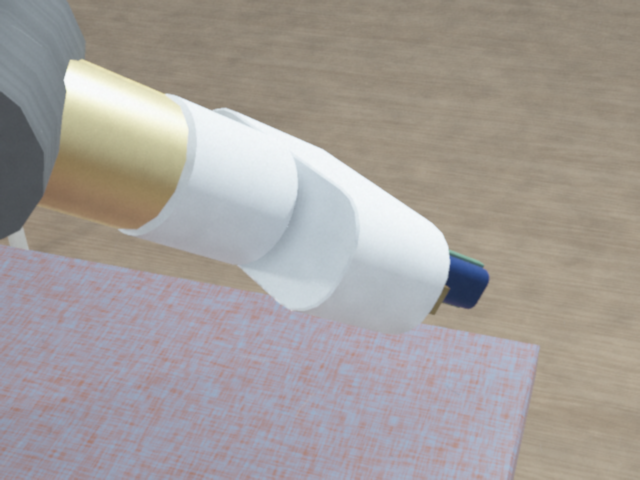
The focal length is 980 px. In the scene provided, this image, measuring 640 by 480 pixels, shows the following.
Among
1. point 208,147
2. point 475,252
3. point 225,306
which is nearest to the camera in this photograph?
point 208,147

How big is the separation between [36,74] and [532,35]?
7.320ft

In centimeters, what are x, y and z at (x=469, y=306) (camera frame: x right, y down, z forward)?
(7.1, 3.2, 46.8)

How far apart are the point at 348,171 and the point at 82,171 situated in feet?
0.47

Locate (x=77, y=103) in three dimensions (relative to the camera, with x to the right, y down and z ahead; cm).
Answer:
(-7.5, -4.2, 30.3)

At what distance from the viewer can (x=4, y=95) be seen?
0.857 ft

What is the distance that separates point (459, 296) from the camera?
1.503ft

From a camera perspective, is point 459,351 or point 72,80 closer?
point 72,80

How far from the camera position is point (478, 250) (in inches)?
66.99

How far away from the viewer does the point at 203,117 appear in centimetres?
34.6

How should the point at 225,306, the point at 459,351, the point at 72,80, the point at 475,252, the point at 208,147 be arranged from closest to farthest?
1. the point at 72,80
2. the point at 208,147
3. the point at 459,351
4. the point at 225,306
5. the point at 475,252

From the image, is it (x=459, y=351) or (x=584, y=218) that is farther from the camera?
(x=584, y=218)

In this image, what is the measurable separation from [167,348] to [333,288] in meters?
0.29

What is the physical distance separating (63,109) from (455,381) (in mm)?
350

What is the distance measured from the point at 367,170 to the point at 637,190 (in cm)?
50.8

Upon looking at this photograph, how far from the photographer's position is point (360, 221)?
0.35m

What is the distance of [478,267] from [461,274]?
0.02 metres

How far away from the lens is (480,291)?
466 millimetres

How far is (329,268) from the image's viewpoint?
35.5cm

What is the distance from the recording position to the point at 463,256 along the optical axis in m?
0.46

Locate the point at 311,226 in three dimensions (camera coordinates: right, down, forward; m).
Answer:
(-0.003, -0.005, 0.366)

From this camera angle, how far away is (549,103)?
2.11 metres

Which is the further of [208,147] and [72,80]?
[208,147]
